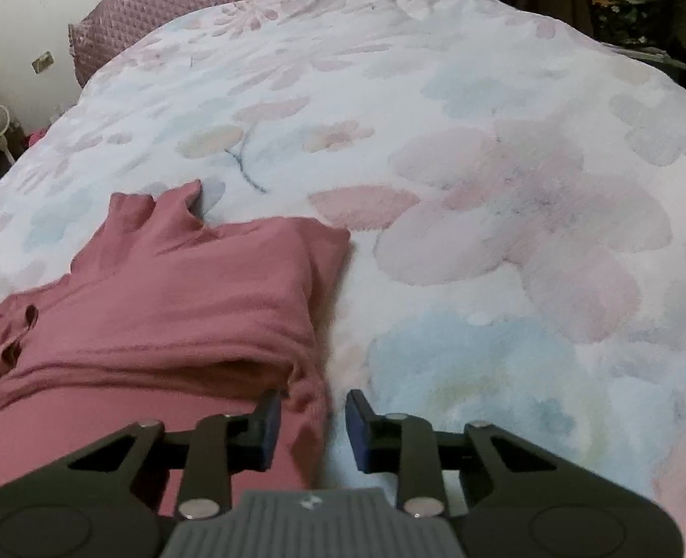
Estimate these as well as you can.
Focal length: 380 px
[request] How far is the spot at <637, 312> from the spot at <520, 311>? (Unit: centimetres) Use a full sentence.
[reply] The direct distance between the spot at <637, 312> and the spot at <520, 311> works out to 8.4 cm.
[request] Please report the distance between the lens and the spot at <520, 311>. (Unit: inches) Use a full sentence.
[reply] The estimated depth of the spot at <520, 311> from the camera is 8.1 in.
